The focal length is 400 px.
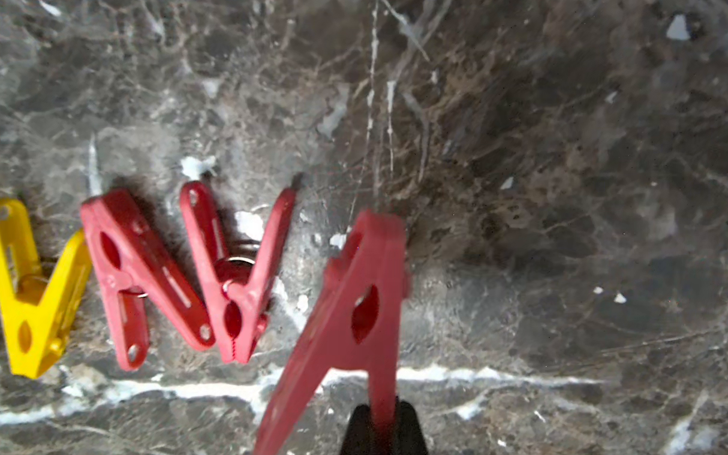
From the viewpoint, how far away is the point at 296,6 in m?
0.112

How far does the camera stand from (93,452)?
6.66 inches

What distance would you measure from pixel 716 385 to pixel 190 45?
20.4 cm

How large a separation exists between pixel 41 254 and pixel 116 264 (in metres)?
0.035

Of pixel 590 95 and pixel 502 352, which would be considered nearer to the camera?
pixel 590 95

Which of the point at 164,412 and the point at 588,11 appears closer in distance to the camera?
the point at 588,11

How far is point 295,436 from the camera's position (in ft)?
0.528

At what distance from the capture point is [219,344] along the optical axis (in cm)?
13.4

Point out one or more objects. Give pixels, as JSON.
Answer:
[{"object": "red clothespin", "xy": [350, 310]}]

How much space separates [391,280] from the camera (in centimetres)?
7.7

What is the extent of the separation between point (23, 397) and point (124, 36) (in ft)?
0.436

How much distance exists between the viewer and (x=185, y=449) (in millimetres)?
166

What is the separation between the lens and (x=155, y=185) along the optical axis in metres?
0.132

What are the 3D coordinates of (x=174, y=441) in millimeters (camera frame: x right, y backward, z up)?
(-72, -165, -75)

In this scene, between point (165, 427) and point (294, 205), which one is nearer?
point (294, 205)

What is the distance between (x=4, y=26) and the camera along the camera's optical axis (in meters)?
0.118

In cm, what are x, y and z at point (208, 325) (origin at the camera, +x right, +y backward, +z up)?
(-5.2, -14.3, -3.0)

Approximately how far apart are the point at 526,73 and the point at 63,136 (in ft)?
0.471
